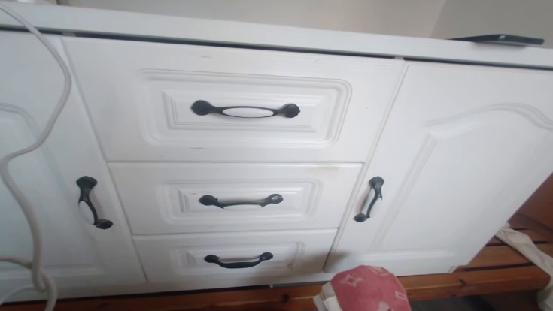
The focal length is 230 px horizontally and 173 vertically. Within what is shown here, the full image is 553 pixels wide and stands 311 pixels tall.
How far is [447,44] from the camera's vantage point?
0.288 metres

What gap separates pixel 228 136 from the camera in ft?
1.079

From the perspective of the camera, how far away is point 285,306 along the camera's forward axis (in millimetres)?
621

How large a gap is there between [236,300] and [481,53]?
0.783m

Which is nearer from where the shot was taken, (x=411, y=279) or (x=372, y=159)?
(x=372, y=159)

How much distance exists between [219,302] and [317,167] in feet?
1.756

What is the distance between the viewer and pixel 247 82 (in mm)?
287

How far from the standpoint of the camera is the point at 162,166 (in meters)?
0.346

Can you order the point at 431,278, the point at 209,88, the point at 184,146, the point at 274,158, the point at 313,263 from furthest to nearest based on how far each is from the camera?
the point at 431,278 → the point at 313,263 → the point at 274,158 → the point at 184,146 → the point at 209,88

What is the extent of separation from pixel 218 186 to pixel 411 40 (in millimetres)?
370

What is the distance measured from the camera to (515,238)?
35.63 inches

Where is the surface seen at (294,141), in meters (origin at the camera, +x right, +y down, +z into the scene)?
(0.026, -0.028, 0.351)

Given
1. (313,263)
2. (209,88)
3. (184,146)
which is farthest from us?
(313,263)

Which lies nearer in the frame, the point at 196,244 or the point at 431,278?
the point at 196,244

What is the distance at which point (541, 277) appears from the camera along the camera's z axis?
772mm

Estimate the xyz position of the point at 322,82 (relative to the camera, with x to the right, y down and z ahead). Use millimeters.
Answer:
(58, -124, 301)

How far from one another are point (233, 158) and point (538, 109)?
0.492m

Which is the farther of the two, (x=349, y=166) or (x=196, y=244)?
(x=196, y=244)

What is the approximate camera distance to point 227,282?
1.819 feet

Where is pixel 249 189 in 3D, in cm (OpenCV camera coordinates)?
(-4.7, 7.7, 39.9)

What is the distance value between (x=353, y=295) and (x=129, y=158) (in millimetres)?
443

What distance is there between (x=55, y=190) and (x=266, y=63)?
0.388 meters

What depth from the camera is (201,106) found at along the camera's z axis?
28.4 centimetres
